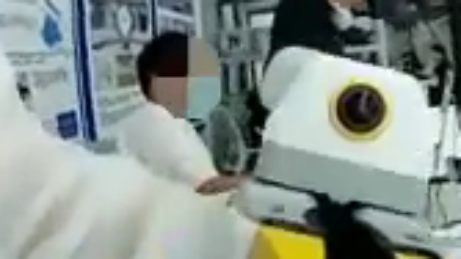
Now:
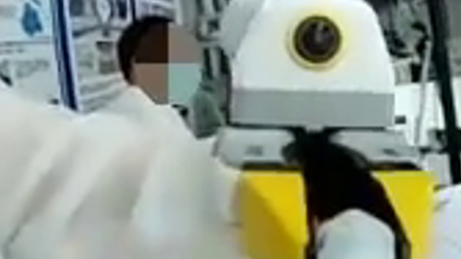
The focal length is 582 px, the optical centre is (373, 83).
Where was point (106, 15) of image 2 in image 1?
[126, 28]
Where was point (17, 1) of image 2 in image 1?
[38, 12]
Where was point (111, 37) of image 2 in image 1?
[132, 50]
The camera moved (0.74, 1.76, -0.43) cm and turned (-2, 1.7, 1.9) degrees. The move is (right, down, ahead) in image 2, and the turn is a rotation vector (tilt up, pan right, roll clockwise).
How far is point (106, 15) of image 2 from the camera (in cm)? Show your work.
Same point in image 1: (126, 28)
Lens distortion: too large to triangulate
Depth by eye ≈ 279.5 cm
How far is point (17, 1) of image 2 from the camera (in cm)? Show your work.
Same point in image 1: (38, 12)
Lens distortion: too large to triangulate
Depth by eye ≈ 200.5 cm
